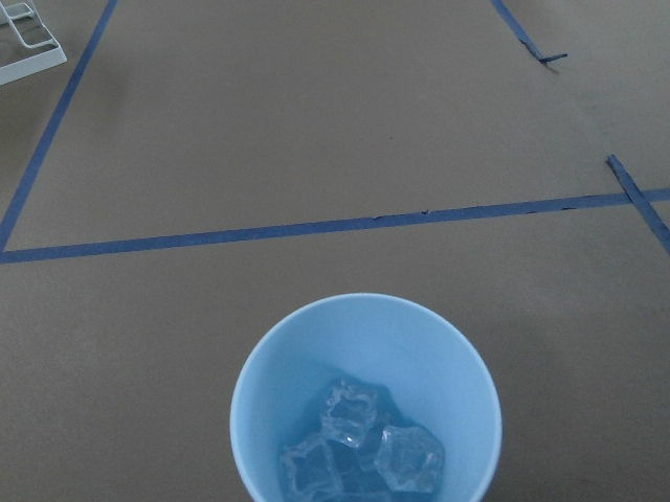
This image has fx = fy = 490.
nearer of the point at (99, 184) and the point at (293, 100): the point at (99, 184)
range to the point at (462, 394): 6 in
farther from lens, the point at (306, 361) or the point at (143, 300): the point at (143, 300)
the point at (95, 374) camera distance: 10 in
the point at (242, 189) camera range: 13 in
